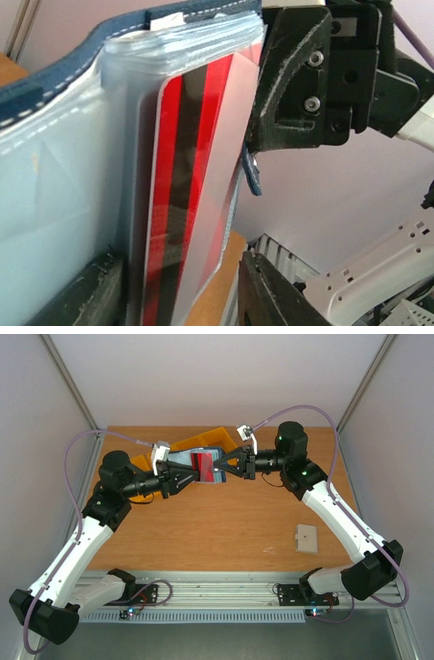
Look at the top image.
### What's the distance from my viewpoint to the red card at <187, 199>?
3.6 inches

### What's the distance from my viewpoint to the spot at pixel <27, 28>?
31.4 inches

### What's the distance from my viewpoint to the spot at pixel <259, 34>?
4.2 inches

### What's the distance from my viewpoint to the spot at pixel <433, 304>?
39.2 inches

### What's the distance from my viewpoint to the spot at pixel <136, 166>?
3.0 inches

